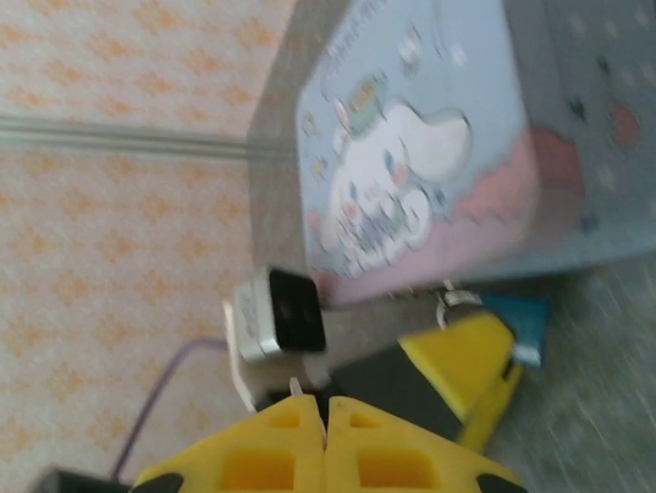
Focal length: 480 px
Between the point at (x=43, y=208) and the point at (x=397, y=318), the one more in the foreground is the point at (x=397, y=318).
Between the point at (x=130, y=5) and the point at (x=54, y=284), the one more in the foreground is the point at (x=130, y=5).
Between the point at (x=42, y=45) and the point at (x=187, y=229), the one more in the foreground is the point at (x=42, y=45).
In this image, the depth of the point at (x=364, y=297) is roughly 20.5 centimeters.
The direct distance between the point at (x=43, y=208) and the point at (x=397, y=318) works out to 68.3 centimeters.
In the real scene, the point at (x=54, y=284) and the point at (x=187, y=229) are separated by 22.3 centimeters, point to point.
